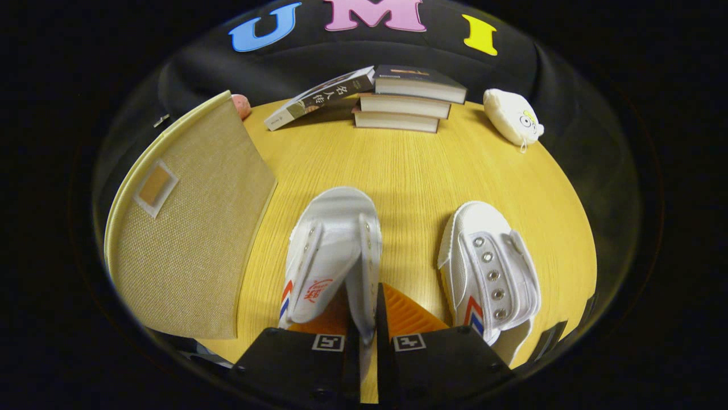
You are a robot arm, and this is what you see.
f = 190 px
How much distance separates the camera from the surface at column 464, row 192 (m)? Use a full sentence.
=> The estimated depth of the surface at column 464, row 192 from the camera is 0.237 m.
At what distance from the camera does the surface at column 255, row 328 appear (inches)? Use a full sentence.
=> The depth of the surface at column 255, row 328 is 5.7 in.
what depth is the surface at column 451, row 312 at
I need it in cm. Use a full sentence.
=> The depth of the surface at column 451, row 312 is 13.8 cm.
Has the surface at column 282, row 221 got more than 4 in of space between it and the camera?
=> Yes.
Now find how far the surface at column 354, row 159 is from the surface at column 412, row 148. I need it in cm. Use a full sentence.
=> Taking depth into account, the surface at column 412, row 148 and the surface at column 354, row 159 are 10.4 cm apart.
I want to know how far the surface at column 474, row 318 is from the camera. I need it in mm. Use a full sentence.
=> Relative to the camera, the surface at column 474, row 318 sits at a depth of 102 mm.
